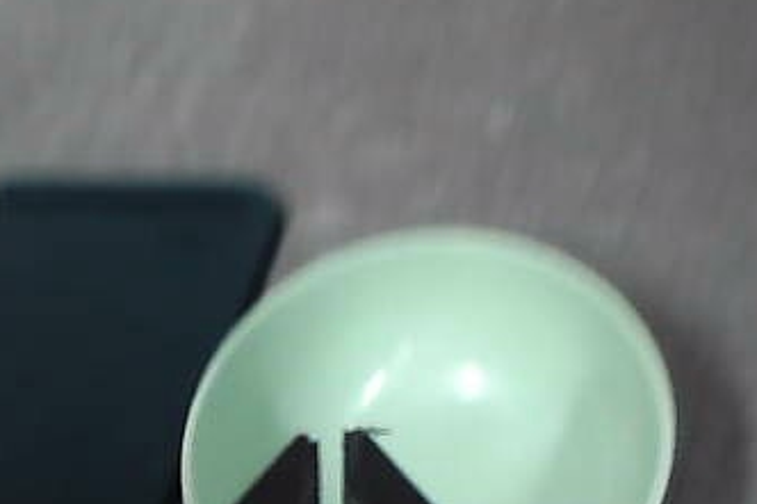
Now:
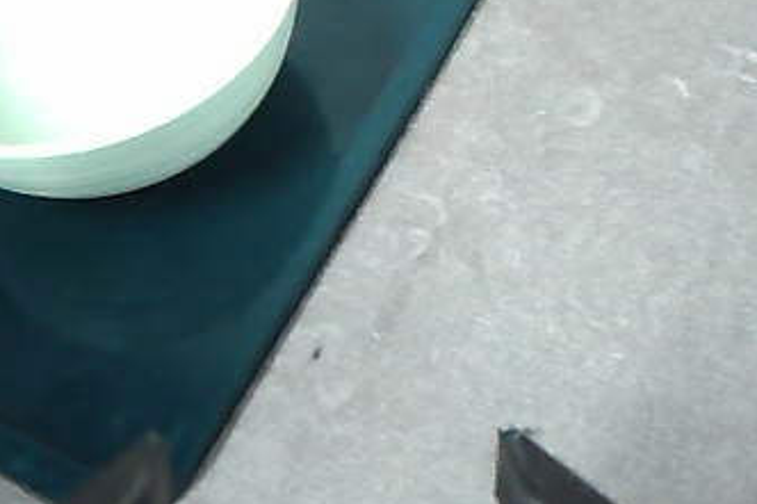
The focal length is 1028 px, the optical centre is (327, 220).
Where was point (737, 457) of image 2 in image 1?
out of view
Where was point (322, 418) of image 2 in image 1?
out of view
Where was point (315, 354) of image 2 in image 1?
out of view
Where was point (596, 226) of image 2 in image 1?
hidden
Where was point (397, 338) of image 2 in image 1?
out of view
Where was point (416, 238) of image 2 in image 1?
out of view
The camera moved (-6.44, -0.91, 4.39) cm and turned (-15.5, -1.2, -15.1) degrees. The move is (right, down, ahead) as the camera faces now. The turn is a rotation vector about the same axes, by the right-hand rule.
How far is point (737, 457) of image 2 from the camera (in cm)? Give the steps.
In image 1: out of view, so can't triangulate
Estimated depth ≈ 26.7 cm
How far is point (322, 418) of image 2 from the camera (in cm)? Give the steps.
In image 1: out of view, so can't triangulate
Estimated depth ≈ 28.3 cm
